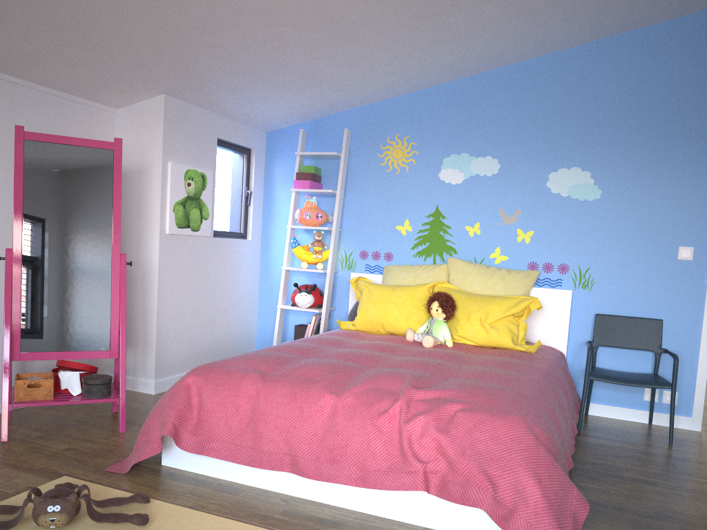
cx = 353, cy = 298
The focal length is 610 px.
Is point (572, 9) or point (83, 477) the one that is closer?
point (83, 477)

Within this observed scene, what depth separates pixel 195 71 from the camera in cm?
342

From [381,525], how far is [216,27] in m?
2.37

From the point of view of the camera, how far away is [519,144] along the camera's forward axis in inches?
161

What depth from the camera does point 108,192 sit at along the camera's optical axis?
315 cm

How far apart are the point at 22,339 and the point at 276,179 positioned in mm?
2360

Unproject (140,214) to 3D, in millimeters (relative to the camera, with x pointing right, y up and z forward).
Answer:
(-1324, 525, 3801)

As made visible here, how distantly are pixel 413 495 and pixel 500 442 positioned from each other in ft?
1.28

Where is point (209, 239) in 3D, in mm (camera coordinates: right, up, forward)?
(-997, 408, 4236)

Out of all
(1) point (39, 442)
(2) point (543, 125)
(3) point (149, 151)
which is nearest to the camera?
(1) point (39, 442)

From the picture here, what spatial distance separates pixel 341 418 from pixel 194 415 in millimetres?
657

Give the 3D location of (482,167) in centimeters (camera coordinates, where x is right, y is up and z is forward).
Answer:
(88, 90, 419)

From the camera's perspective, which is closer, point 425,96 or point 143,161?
point 143,161

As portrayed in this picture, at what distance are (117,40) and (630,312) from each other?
332 cm

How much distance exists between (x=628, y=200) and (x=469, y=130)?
3.72 feet

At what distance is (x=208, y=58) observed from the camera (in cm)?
327

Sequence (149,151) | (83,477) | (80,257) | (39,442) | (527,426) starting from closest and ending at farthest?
(527,426)
(83,477)
(39,442)
(80,257)
(149,151)

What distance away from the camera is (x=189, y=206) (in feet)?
13.0

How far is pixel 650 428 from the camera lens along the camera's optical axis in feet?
12.4

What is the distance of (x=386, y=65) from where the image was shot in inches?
148

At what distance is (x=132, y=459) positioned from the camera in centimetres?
260

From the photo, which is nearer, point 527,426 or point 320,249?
point 527,426

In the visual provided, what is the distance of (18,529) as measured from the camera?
6.63 feet
